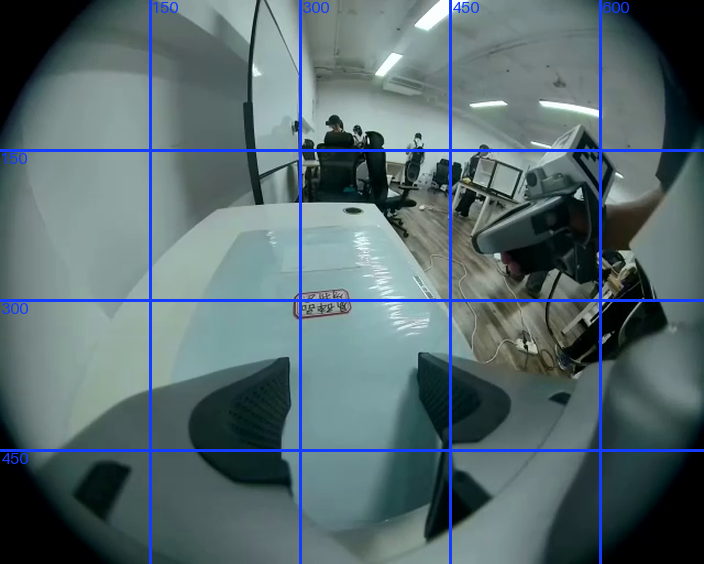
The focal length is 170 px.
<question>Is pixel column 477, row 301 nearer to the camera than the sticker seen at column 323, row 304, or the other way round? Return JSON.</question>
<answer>{"result": "sticker seen at column 323, row 304"}</answer>
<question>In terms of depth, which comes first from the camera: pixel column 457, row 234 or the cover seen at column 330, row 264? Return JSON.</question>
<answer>{"result": "cover seen at column 330, row 264"}</answer>
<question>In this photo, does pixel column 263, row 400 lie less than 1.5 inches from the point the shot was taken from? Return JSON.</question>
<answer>{"result": false}</answer>
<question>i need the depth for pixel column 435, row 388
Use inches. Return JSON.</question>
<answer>{"result_in": 3.0}</answer>
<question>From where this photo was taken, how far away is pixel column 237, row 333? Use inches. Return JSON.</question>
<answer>{"result_in": 6.6}</answer>
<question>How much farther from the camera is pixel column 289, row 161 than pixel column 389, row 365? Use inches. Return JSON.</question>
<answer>{"result_in": 37.5}</answer>
